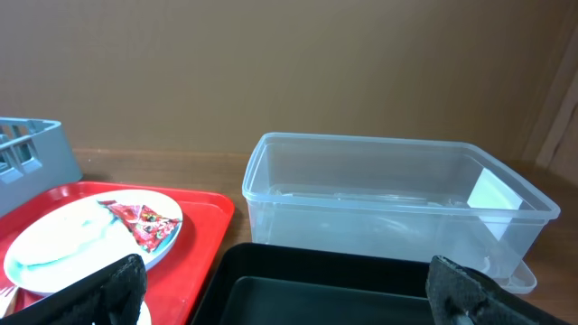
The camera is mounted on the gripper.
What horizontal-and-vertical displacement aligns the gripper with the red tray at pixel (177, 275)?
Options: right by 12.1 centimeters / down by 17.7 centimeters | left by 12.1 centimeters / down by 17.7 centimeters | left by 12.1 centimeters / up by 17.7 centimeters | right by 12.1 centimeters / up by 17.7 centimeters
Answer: left by 12.1 centimeters / down by 17.7 centimeters
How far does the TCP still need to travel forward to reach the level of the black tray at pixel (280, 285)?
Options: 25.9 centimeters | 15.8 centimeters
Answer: 15.8 centimeters
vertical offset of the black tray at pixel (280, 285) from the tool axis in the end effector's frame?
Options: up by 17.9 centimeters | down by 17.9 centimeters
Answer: down by 17.9 centimeters
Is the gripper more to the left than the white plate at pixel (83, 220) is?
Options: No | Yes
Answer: No
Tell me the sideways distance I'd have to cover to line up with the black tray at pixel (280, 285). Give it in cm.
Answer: Left by 0.7 centimeters
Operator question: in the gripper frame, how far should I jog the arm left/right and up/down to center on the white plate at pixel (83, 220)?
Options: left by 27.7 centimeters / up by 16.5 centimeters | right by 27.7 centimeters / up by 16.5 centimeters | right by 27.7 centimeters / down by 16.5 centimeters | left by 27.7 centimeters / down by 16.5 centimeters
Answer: left by 27.7 centimeters / down by 16.5 centimeters
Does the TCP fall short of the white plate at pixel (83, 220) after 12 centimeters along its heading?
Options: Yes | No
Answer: Yes
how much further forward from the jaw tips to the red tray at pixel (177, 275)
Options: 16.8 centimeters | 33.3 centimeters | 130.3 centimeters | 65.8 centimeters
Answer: 16.8 centimeters
